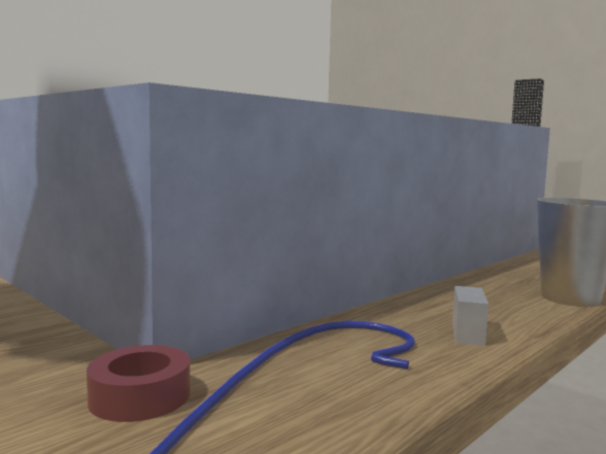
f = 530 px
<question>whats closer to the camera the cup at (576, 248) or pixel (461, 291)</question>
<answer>pixel (461, 291)</answer>
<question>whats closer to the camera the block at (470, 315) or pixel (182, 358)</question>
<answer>pixel (182, 358)</answer>
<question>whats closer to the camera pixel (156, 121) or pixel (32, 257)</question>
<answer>pixel (156, 121)</answer>
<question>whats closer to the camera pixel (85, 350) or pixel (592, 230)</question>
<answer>pixel (85, 350)</answer>
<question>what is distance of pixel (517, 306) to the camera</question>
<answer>about 46.6 centimetres</answer>
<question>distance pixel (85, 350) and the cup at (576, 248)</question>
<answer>about 40.2 centimetres</answer>
